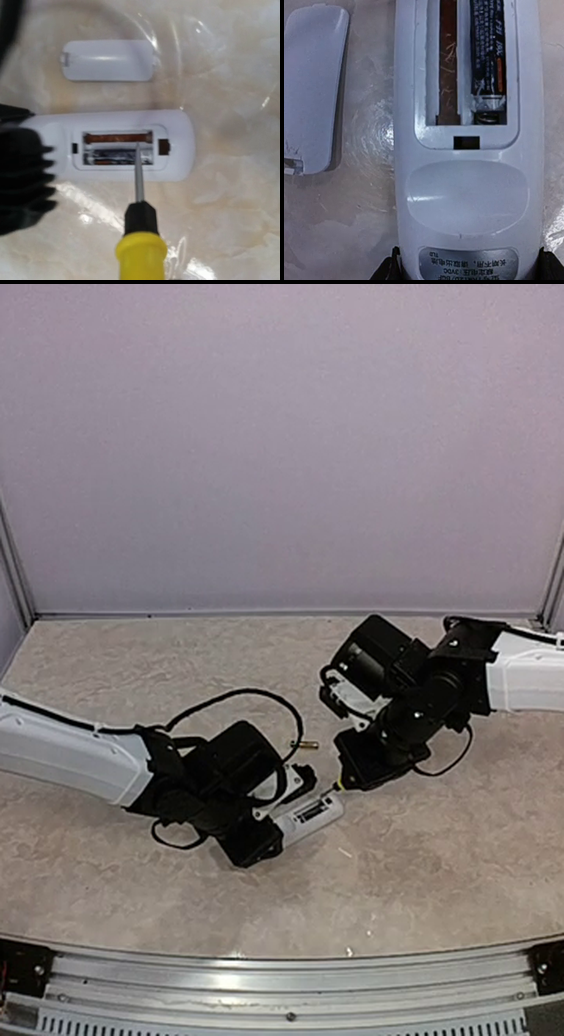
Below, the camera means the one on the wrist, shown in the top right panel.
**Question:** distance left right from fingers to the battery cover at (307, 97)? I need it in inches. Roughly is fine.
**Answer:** The side-to-side move that centers the gripper on the battery cover at (307, 97) is 2 inches left.

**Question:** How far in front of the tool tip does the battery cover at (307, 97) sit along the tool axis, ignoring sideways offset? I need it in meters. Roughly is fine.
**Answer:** The axial distance from the jaws to the battery cover at (307, 97) is 0.03 meters.

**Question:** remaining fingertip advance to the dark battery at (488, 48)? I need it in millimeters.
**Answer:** Counting only the direction the gripper points, the dark battery at (488, 48) is ahead of the jaw tips by 17 millimeters.

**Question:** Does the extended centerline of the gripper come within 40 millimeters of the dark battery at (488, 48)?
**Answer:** no

